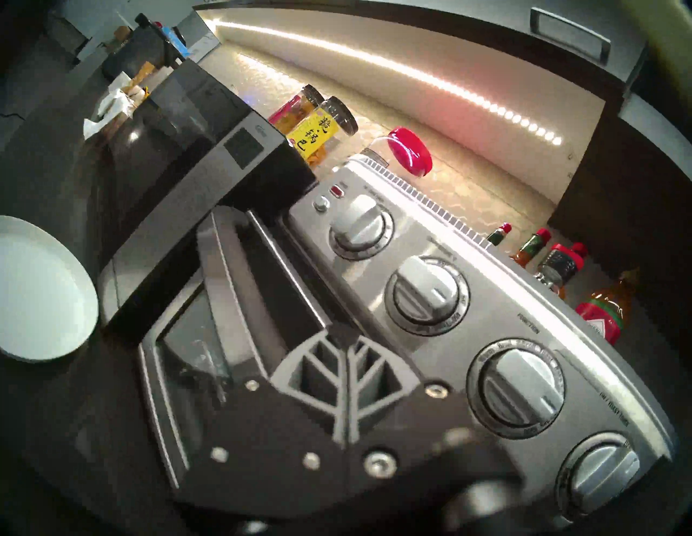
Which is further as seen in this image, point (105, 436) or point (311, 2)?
point (311, 2)

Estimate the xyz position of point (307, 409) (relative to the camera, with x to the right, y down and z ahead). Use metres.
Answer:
(-0.010, 0.042, 0.071)

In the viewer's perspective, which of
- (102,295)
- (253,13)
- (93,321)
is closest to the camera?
(93,321)

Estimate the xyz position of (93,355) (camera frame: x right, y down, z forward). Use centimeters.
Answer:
(-26.5, 9.9, 23.0)

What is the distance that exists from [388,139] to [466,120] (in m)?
0.177

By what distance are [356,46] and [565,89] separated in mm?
535

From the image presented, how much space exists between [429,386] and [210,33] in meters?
2.926

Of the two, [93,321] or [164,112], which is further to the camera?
[164,112]

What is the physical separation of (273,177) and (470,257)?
19.2 centimetres

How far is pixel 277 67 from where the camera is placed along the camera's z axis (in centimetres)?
112.1

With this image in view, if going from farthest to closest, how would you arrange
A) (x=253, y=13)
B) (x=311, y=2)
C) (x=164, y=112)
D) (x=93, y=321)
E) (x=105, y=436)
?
(x=253, y=13), (x=311, y=2), (x=164, y=112), (x=93, y=321), (x=105, y=436)

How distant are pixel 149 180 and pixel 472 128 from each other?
609 millimetres

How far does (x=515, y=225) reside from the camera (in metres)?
0.506

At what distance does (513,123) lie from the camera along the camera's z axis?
0.424 metres

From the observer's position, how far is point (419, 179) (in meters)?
0.622

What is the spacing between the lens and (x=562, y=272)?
0.270 metres

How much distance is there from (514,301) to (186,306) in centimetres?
28.0

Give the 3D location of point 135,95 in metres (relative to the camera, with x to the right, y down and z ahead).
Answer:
(-0.746, -0.602, 0.783)

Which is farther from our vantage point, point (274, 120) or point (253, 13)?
point (253, 13)

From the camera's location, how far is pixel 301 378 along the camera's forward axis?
0.087 meters

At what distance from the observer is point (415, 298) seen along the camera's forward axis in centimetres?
15.0

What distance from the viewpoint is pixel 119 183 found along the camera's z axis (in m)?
0.368

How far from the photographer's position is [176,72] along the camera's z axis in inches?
18.46
